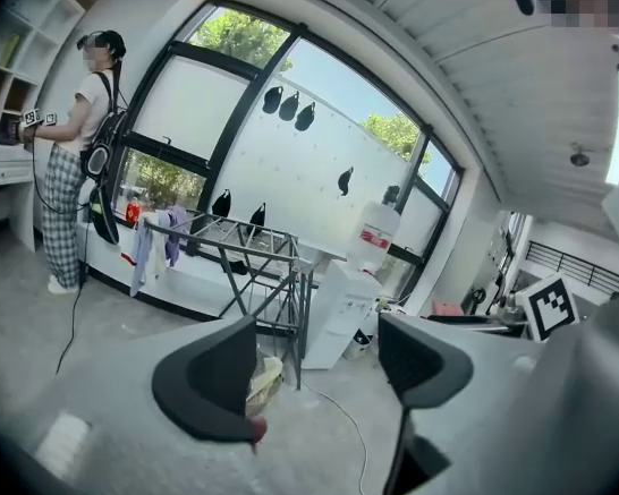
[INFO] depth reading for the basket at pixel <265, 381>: 0.78 m
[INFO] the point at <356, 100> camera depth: 1.23 m
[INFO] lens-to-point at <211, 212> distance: 1.24 m
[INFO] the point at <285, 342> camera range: 1.36 m
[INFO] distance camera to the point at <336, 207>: 1.54 m
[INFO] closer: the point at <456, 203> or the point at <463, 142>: the point at <463, 142>
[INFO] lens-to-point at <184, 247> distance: 1.24 m
